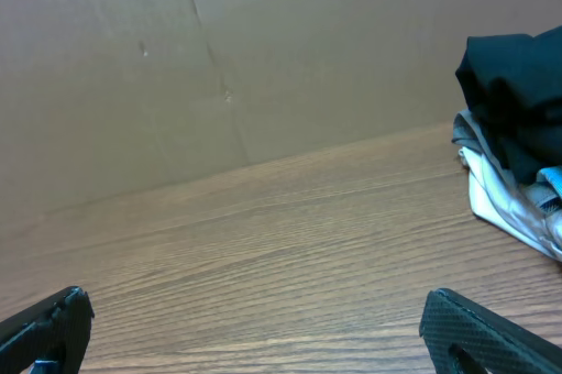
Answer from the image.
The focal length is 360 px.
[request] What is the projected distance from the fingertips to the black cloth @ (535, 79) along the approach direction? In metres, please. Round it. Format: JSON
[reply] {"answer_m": 0.18}
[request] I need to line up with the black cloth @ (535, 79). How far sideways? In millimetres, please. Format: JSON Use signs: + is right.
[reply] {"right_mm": 194}
